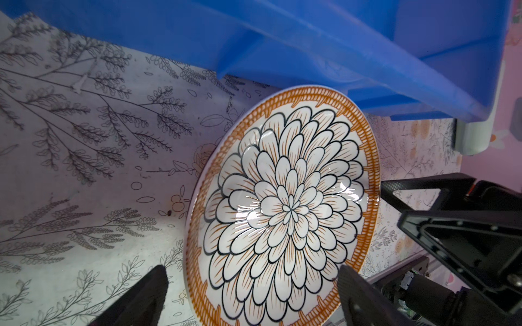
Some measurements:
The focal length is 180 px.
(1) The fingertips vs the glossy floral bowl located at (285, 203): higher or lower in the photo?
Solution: lower
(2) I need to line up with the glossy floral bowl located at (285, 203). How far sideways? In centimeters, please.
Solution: 3.3cm to the right
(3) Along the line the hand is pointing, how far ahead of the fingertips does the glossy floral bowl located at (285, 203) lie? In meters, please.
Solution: 0.085m
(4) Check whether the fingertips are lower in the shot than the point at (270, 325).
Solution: no
